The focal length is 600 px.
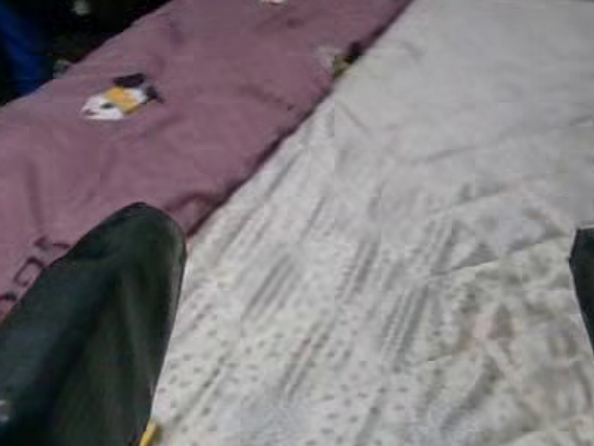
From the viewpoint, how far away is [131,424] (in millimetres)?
81

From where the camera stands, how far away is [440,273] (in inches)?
24.42

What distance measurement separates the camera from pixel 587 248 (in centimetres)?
9.8

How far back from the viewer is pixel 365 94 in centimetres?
91.8

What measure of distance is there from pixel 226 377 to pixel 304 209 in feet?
0.799

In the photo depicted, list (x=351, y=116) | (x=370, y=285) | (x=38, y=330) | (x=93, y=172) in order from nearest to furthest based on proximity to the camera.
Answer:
(x=38, y=330)
(x=370, y=285)
(x=93, y=172)
(x=351, y=116)

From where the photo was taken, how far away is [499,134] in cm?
81.6

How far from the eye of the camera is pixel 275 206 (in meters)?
0.721

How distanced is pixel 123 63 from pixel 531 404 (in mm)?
808

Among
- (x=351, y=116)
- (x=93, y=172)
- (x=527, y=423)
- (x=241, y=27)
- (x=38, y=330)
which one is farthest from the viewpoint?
(x=241, y=27)

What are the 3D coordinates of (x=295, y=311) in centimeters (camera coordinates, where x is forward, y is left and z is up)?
(59.3, 0.1, -8.7)

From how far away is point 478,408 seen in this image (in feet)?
1.637

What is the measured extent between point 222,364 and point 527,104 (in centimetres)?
60.9

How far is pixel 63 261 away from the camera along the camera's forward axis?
0.257 ft

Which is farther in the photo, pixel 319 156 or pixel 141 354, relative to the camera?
pixel 319 156

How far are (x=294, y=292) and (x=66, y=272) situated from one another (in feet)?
1.777

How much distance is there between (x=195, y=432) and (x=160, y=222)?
1.460 ft

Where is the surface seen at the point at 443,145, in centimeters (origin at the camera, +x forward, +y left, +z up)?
(80.4, -20.1, 10.5)

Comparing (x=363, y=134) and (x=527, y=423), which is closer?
(x=527, y=423)

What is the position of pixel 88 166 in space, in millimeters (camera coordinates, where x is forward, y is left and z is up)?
(770, 261, 71)

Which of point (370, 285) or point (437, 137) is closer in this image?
point (370, 285)

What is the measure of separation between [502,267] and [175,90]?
55.0 cm

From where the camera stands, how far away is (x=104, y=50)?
1.037 m
